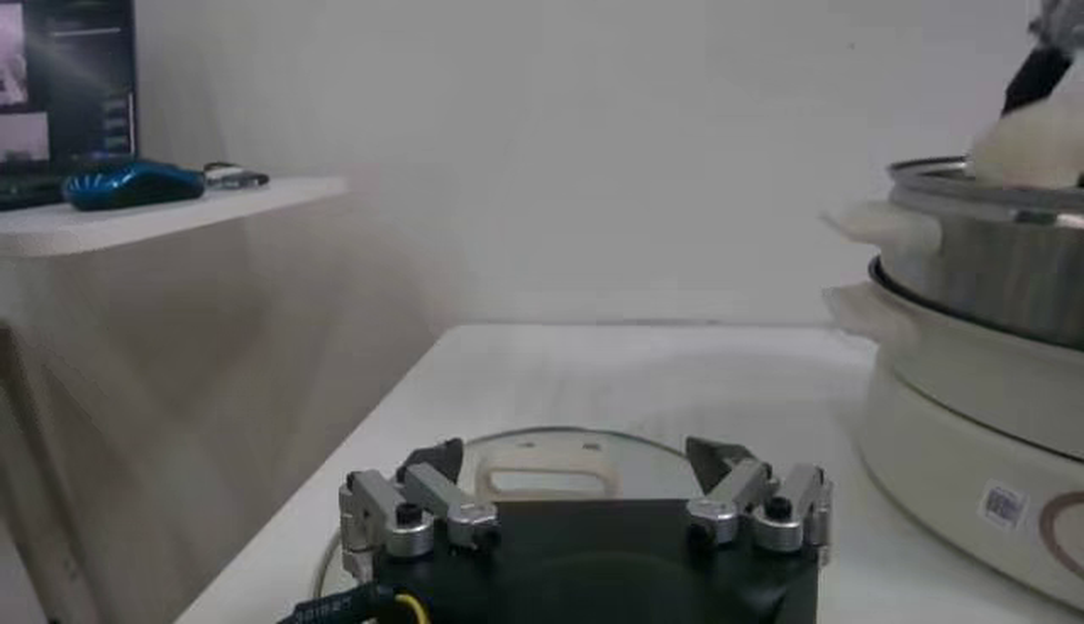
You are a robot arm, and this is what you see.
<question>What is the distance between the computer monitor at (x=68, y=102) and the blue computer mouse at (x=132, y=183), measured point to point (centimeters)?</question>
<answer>40.2cm</answer>
